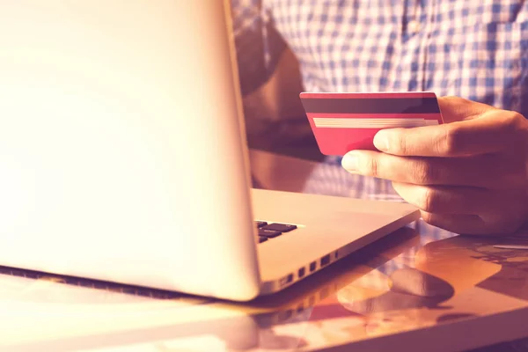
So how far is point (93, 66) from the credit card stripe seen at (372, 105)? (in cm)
19.4 centimeters
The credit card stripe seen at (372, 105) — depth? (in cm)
58.1 centimeters
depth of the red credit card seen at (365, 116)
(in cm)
59.2 centimeters
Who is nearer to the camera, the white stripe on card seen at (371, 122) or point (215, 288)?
Point (215, 288)
